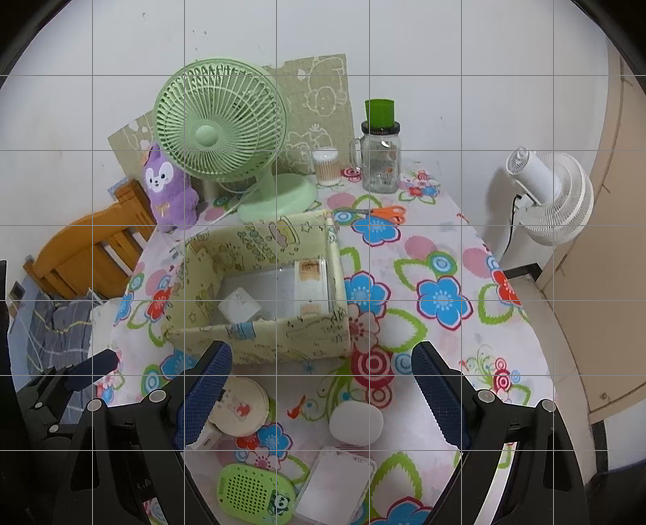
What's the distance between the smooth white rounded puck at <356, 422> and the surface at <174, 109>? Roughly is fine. roughly 45cm
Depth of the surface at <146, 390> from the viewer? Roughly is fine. roughly 28cm
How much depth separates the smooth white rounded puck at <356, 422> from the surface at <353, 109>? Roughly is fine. roughly 24cm
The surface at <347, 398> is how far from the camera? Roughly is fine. roughly 25cm
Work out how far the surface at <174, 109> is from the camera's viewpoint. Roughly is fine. roughly 24cm
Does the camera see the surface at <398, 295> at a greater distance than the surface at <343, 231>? no
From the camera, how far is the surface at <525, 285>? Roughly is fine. roughly 105cm
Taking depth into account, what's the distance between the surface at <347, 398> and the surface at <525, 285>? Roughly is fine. roughly 138cm
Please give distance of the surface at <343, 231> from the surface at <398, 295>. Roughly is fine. roughly 16cm
